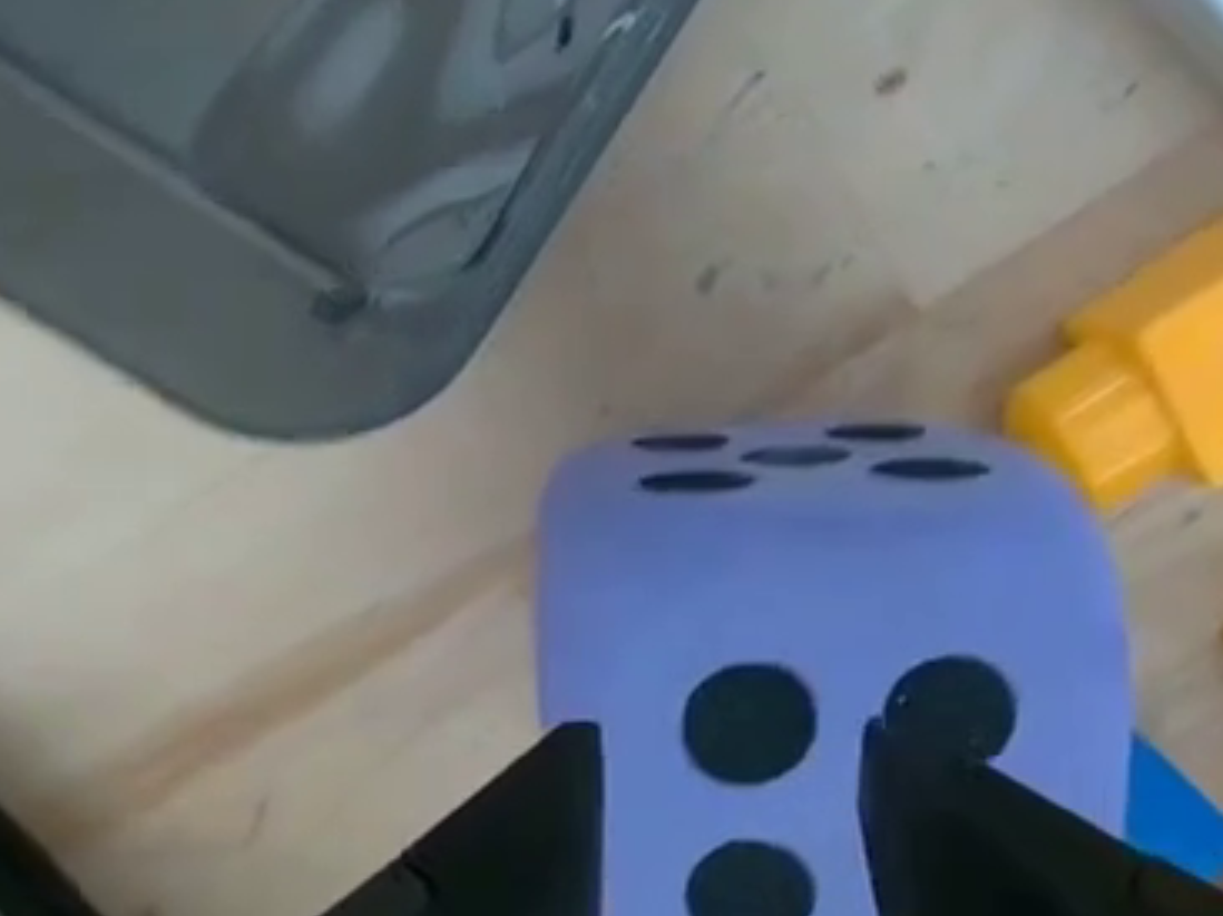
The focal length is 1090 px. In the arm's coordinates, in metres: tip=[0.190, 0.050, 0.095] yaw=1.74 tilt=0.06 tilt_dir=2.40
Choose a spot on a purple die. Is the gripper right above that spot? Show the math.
Purple die: pixel (833, 707)
Spot straight below the gripper: (700, 672)
Offset right in the picture ~ 0.015 m
Offset up in the picture ~ -0.005 m
Picture right, in the arm's axes = (cos(yaw), sin(yaw)) = (cos(1.74), sin(1.74)) = (-0.168, 0.986)
Picture up, in the arm's axes = (-sin(yaw), cos(yaw)) = (-0.986, -0.168)
Move = offset right * picture right + offset up * picture up = 0.015 * (-0.168, 0.986) + (-0.005) * (-0.986, -0.168) = (0.002, 0.016) m
Target = tip + move = (0.190, 0.050) + (0.002, 0.016) = (0.192, 0.066) m
Distance to move = sqrt(0.002**2 + 0.016**2) = 0.016 m
Lined up (within 0.02 m)? 0.016 < 0.02, so yes
